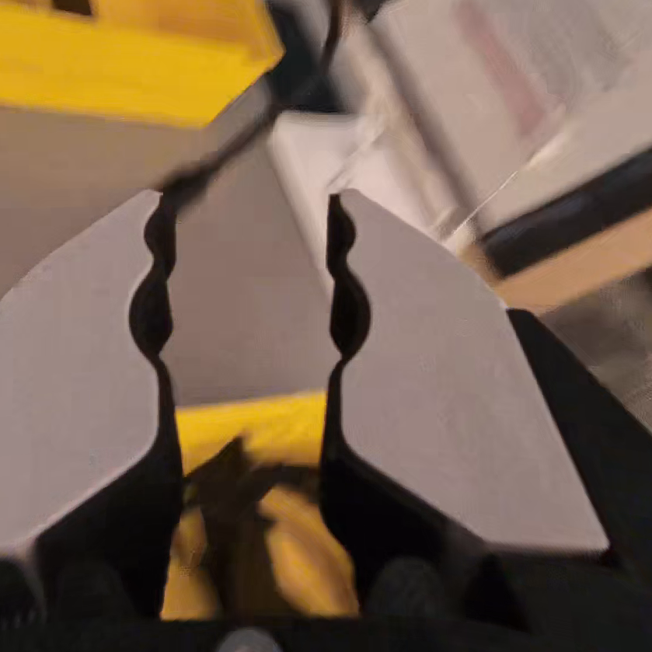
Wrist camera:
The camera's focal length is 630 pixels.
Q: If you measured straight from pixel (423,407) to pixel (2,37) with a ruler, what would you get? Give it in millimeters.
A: Somewhere around 404 mm.
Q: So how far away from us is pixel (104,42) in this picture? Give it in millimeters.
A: Around 393 mm.
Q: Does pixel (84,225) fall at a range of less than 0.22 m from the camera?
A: no
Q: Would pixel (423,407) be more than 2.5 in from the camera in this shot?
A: yes
